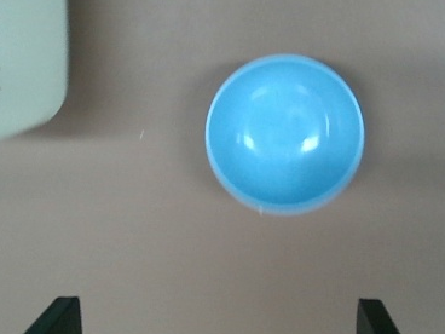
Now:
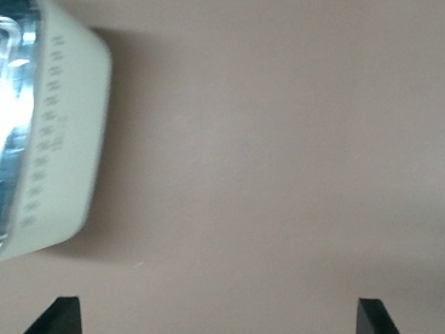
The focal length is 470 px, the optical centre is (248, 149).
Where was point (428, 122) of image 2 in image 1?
out of view
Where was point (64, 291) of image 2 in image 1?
[61, 175]
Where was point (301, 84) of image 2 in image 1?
out of view
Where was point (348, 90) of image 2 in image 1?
out of view
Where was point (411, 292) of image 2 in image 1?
out of view
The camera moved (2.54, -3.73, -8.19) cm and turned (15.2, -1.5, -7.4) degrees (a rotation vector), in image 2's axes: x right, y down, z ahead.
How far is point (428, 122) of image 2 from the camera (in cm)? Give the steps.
In image 1: out of view, so can't triangulate
Depth by eye: about 51.8 cm
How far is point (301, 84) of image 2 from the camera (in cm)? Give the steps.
In image 1: out of view, so can't triangulate
Depth by eye: about 53.0 cm
